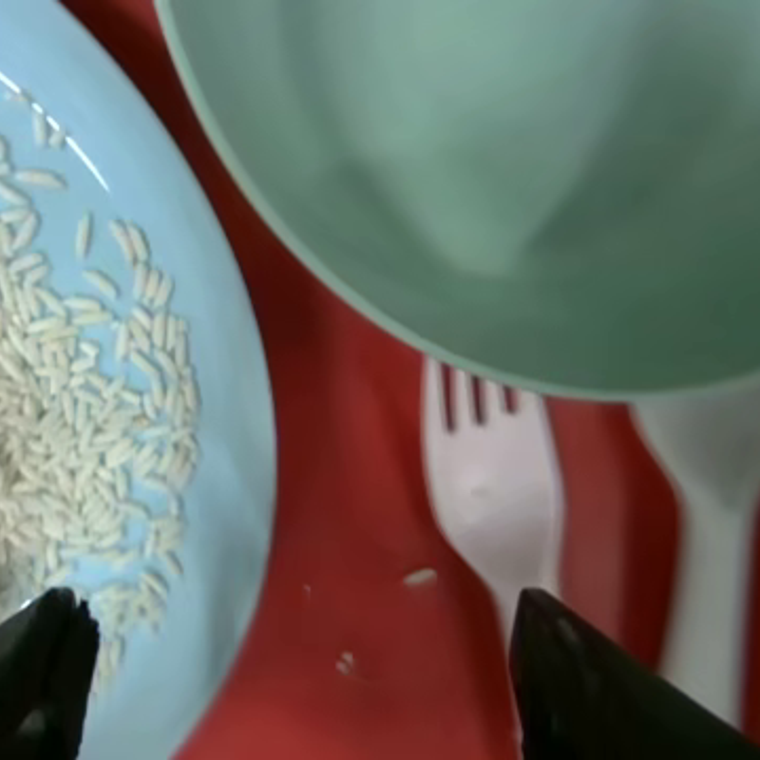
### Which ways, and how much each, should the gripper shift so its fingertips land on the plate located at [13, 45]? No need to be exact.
5 centimeters left; 7 centimeters up; 6 centimeters forward.

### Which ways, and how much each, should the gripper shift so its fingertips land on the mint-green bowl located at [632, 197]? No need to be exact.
6 centimeters right; 5 centimeters up; 6 centimeters forward.

